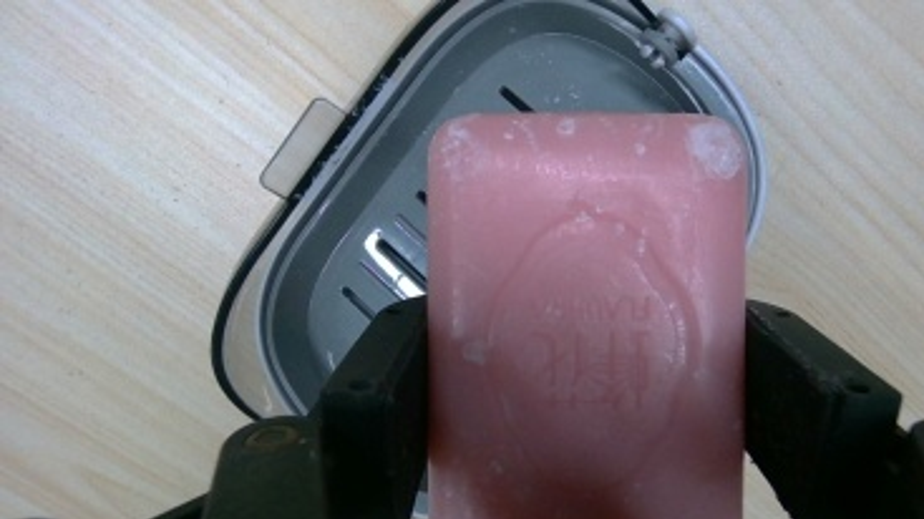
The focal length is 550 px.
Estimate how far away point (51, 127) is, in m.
0.15
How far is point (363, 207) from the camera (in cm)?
13.8
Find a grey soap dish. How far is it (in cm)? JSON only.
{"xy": [509, 56], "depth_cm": 14.1}
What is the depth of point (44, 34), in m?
0.15
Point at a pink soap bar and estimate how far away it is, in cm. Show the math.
Position in the image: (587, 202)
Endpoints: (431, 345), (741, 345)
Size in pixels = 741 - 431 = 310 px
Physical size ~ 4.9 cm
Distance from the camera = focal length * physical size / size in pixels = 550 * 4.9 / 310 = 8.7 cm
